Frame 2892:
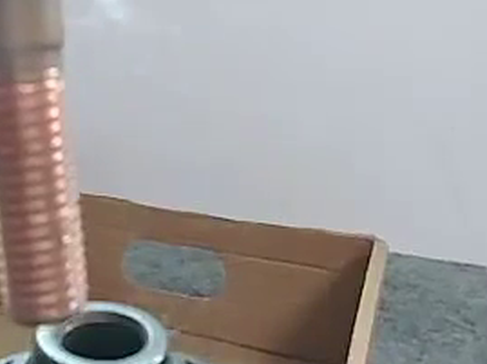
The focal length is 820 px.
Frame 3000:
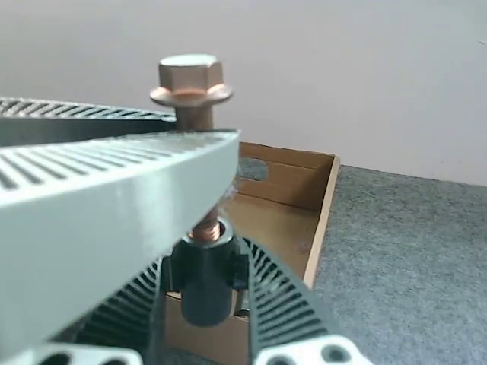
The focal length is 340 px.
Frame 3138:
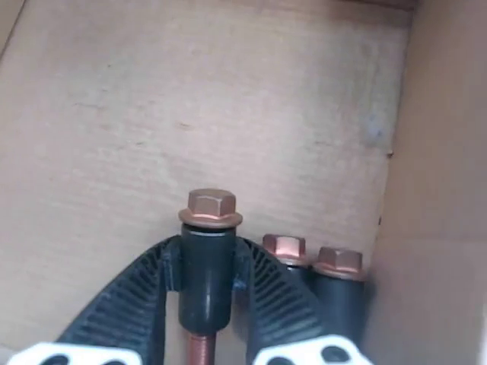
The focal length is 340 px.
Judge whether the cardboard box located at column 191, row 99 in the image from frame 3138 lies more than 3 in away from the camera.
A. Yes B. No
A
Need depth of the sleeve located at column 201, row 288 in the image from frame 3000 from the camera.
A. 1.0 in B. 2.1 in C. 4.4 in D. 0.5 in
C
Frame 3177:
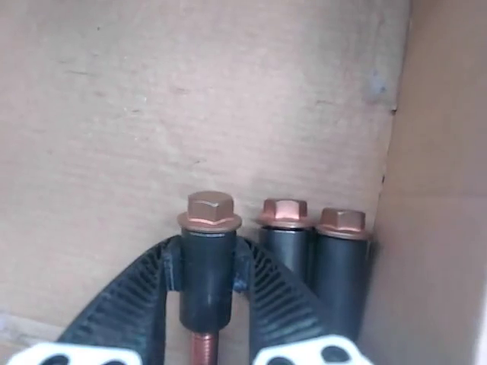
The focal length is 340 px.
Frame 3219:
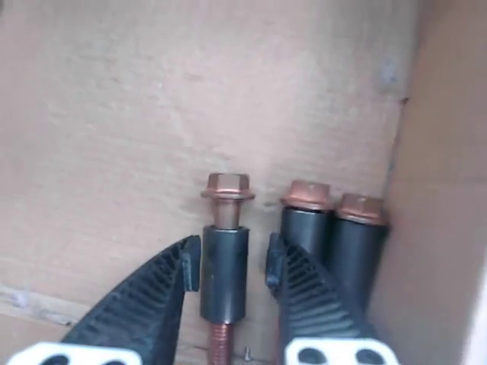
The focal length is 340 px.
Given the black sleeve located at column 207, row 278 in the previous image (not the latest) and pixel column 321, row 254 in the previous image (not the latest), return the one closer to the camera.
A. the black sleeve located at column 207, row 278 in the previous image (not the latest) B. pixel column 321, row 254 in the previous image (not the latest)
A
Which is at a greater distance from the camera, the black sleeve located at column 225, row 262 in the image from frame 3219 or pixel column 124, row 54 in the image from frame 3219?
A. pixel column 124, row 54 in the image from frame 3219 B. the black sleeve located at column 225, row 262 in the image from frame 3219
A
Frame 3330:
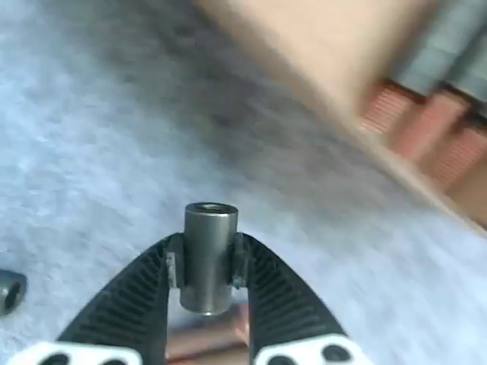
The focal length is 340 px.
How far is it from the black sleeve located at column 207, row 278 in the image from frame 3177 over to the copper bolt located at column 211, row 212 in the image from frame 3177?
0.9 in
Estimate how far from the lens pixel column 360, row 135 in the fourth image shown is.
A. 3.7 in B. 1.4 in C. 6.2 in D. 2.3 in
C
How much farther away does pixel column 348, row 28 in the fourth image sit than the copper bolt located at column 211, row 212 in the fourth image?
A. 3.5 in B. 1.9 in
B
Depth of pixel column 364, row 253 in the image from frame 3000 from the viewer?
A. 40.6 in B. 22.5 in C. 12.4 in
C
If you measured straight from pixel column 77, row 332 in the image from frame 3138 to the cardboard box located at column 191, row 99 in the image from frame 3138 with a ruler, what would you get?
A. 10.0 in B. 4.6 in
B
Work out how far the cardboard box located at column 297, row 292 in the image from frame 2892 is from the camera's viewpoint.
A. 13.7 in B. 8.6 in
A
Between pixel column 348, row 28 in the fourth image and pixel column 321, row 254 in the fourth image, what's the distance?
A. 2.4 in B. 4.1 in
B
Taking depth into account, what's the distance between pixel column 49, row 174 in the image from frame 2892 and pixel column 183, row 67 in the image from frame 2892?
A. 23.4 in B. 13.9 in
B
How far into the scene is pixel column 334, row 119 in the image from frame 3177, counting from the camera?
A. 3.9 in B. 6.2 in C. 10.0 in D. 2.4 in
B
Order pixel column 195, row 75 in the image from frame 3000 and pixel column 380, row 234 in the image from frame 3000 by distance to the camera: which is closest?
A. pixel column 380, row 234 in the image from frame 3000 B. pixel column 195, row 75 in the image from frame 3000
B
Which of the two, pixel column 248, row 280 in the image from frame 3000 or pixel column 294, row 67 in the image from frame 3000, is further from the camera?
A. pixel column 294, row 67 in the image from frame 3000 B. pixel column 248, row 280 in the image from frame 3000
A
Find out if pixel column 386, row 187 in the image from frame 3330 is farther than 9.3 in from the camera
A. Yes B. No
B
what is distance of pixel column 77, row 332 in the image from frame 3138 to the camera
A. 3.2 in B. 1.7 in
A
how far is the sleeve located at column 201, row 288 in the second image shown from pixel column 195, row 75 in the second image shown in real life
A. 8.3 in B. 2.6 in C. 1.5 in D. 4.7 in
B
